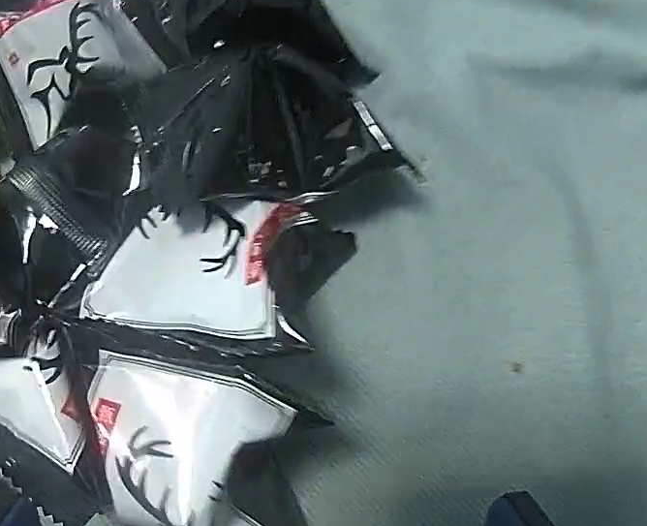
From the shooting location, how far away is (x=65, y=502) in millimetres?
111

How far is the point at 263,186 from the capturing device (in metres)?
0.13

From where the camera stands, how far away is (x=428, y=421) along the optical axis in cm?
13.7

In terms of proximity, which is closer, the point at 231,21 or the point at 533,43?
the point at 231,21

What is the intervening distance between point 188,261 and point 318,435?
52mm

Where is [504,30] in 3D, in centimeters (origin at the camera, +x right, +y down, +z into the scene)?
(5.6, -7.2, 16.9)

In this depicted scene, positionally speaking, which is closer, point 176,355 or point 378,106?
point 176,355

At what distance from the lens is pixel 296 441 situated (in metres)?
0.14

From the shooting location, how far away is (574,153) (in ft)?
0.51

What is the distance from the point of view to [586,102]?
16.1cm

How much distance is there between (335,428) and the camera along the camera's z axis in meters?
0.14

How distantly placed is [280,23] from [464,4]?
66 millimetres

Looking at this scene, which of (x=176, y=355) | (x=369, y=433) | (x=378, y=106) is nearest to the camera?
(x=176, y=355)

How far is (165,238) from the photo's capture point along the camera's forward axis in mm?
123

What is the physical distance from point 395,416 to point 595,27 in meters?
0.14

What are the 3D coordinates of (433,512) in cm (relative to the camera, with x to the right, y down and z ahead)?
(2.7, 5.8, 13.0)

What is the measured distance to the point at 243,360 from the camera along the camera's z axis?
113mm

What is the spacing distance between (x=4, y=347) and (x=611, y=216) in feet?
0.51

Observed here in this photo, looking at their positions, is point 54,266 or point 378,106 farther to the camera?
point 378,106

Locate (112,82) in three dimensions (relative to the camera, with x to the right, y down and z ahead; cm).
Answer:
(-5.4, -4.9, 14.6)

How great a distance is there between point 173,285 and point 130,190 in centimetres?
2.7

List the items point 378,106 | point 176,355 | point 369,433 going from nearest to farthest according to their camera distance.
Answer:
point 176,355, point 369,433, point 378,106
